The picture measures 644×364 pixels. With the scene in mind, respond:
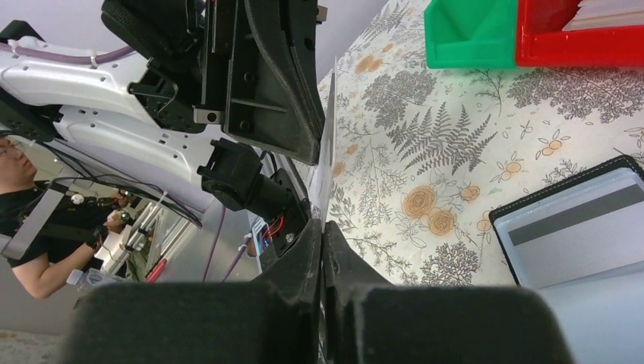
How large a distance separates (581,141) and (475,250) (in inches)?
4.91

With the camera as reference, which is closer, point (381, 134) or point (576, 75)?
point (576, 75)

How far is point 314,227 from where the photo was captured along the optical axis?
0.127 m

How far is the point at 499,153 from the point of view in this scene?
0.318m

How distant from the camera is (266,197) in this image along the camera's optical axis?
517 millimetres

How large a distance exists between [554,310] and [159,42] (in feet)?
1.138

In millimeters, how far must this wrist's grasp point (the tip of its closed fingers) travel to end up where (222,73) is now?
131

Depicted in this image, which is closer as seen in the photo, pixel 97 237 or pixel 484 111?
pixel 484 111

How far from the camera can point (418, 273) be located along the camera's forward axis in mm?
317

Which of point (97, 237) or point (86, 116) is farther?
point (97, 237)

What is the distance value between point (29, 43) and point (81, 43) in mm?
296

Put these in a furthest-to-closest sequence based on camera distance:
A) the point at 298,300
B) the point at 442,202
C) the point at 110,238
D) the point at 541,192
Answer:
the point at 110,238
the point at 442,202
the point at 541,192
the point at 298,300

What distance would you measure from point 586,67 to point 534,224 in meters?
0.167

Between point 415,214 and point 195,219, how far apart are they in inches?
25.79

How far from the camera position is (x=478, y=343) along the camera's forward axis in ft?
0.098

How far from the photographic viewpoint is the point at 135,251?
127.2cm

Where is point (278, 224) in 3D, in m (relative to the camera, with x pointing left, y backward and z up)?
(0.075, -0.529, -0.062)

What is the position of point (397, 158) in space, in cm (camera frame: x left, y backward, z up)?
(-9.3, -42.3, 3.5)

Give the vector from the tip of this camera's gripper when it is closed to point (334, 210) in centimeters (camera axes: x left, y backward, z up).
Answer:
(-1.4, -31.6, -1.7)

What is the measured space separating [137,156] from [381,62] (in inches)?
16.52

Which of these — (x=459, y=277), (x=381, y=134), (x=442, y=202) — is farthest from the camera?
(x=381, y=134)

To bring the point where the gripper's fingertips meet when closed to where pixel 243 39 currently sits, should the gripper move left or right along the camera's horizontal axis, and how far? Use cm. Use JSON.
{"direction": "left", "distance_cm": 4.8}

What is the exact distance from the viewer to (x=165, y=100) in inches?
12.32

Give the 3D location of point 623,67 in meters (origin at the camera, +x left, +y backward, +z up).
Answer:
(-0.252, -0.274, 0.100)

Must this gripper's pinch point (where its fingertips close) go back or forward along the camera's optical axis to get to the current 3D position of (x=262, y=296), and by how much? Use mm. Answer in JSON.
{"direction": "back", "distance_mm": 116}

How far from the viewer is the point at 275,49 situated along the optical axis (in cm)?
18.1

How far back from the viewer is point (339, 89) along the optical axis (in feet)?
2.132
